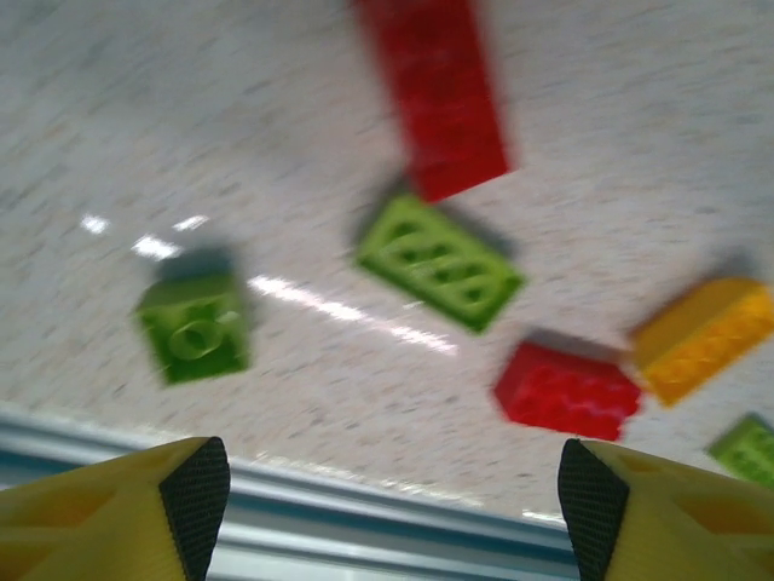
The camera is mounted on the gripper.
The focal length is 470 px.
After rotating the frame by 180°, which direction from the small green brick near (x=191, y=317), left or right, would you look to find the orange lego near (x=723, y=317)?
Left.

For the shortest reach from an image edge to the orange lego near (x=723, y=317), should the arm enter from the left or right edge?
Right.

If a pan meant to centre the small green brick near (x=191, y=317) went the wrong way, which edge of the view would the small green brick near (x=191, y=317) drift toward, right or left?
Left.

